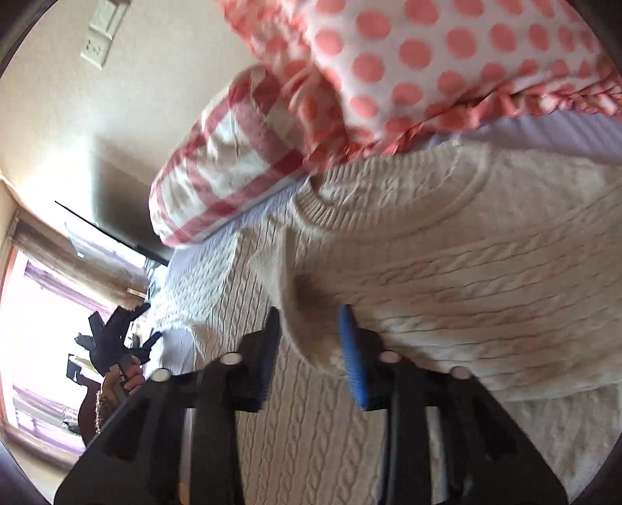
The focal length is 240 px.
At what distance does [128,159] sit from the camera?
0.479 metres

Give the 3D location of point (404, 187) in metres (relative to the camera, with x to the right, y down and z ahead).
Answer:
(0.083, -0.057, 0.191)

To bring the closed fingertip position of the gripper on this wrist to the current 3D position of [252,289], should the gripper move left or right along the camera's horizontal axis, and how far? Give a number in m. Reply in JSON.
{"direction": "left", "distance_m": 0.063}

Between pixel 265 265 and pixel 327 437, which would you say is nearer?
pixel 327 437

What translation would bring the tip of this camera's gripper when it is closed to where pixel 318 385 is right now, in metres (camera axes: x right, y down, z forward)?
(0.006, 0.063, 0.031)

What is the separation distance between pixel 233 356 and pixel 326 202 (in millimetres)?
195

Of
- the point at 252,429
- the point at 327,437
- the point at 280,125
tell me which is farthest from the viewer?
the point at 280,125

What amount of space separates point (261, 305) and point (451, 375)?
199 mm

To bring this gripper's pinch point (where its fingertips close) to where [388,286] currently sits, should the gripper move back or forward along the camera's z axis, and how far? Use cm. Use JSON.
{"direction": "forward", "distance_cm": 3.4}

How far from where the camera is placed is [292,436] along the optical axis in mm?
149

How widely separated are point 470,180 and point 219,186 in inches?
11.48

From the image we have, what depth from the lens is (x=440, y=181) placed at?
168 millimetres

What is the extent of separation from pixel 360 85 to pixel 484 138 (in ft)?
0.397

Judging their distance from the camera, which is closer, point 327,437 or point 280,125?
point 327,437

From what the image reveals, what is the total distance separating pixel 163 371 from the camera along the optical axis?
0.067 meters

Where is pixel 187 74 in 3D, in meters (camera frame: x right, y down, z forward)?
(-0.205, -0.302, 0.279)

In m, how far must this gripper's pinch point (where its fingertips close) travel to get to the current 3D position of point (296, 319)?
0.064

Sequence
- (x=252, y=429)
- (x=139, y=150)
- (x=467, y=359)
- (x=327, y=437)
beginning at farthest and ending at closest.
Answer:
(x=139, y=150)
(x=252, y=429)
(x=327, y=437)
(x=467, y=359)

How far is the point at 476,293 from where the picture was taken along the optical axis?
12.0 cm

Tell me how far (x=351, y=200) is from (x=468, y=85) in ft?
0.548

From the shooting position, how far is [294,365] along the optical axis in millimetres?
182

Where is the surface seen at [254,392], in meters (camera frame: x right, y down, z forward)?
(-0.018, 0.046, 0.068)

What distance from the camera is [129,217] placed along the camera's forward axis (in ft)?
2.181

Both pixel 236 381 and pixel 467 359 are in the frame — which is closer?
pixel 236 381

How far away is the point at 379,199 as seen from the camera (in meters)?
0.203

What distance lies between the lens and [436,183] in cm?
17.0

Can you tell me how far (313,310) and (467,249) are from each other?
127mm
